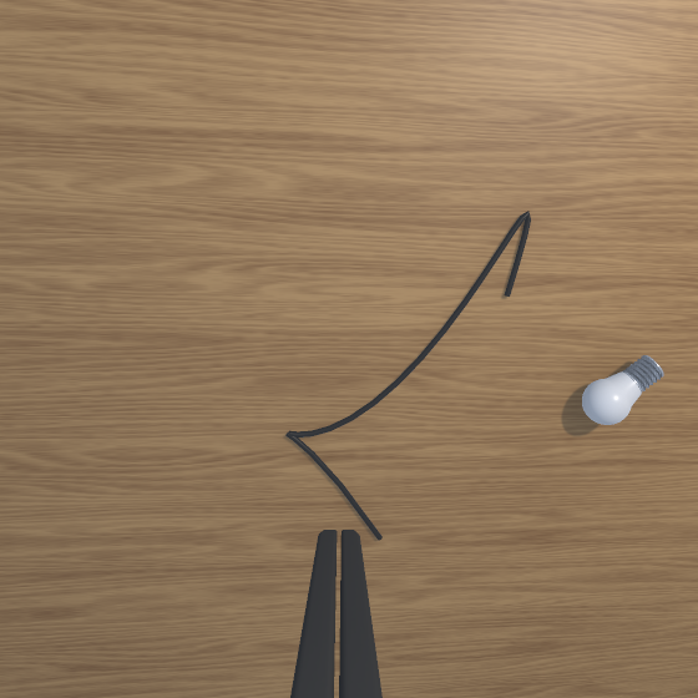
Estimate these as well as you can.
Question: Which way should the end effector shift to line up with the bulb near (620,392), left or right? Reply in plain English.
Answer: Looks like right.

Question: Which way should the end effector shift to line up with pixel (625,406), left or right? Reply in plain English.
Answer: Looks like right.

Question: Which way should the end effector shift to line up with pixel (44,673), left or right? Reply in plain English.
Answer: Looks like left.

